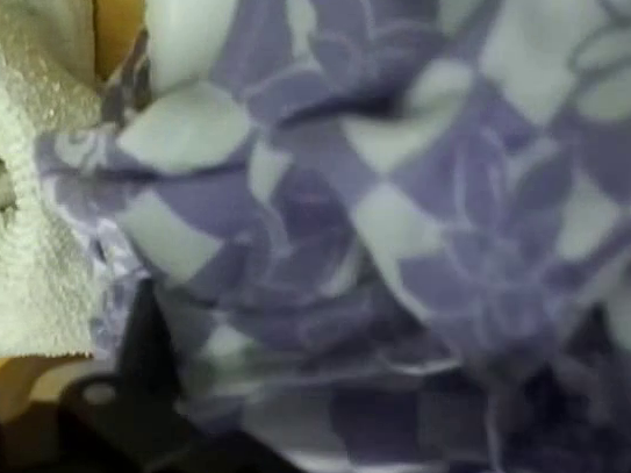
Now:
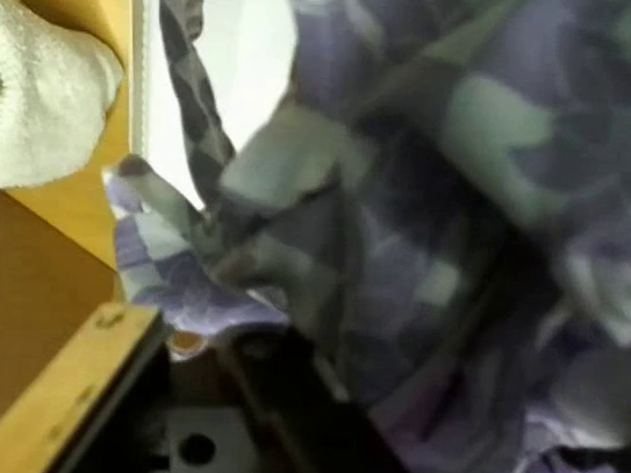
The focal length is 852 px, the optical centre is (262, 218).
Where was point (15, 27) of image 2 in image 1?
[40, 111]
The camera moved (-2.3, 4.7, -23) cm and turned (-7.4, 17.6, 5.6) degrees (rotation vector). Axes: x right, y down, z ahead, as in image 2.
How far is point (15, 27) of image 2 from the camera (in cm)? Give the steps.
In image 1: (40, 111)
Lens distortion: small
Without the rotation = (40, 111) rotated by (7.4, -17.6, -5.6) degrees = (-303, 12)
Parallax in x = -303 - 15 = -318 px
Pixels from centre = -303 - 262 = -565 px
Depth = (focal length * move right - pixels from centre * move ahead) / parallax = (852 * (-2.3) - (-565) * (-23)) / (-318) = (-1959.6 - 12995) / (-318) = -14954.6 / (-318) = 47.0 cm
